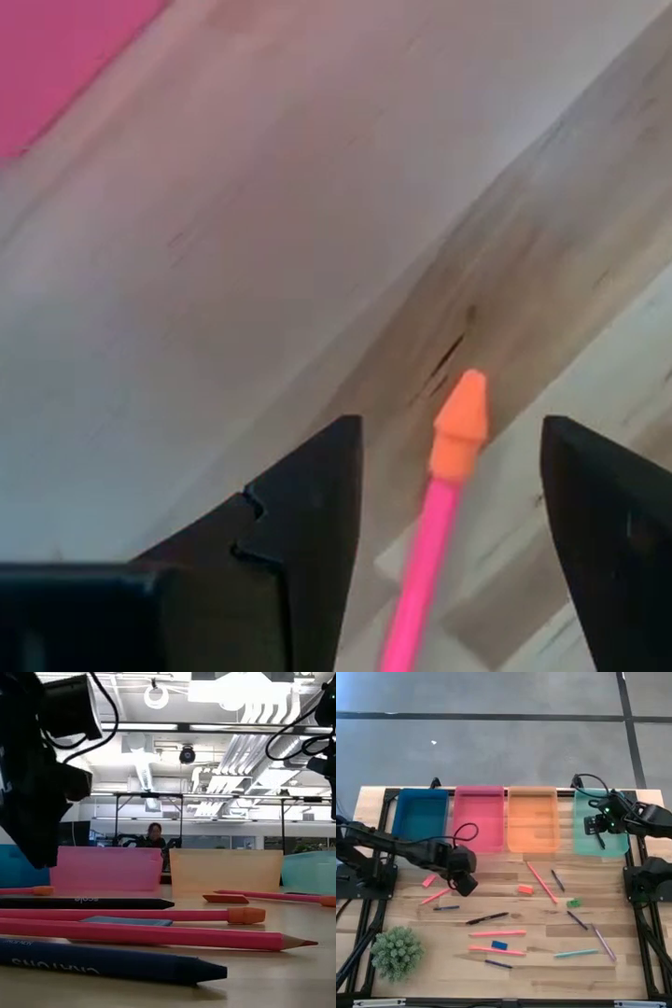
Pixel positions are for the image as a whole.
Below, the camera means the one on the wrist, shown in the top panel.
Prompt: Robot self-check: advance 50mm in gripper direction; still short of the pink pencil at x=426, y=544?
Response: no

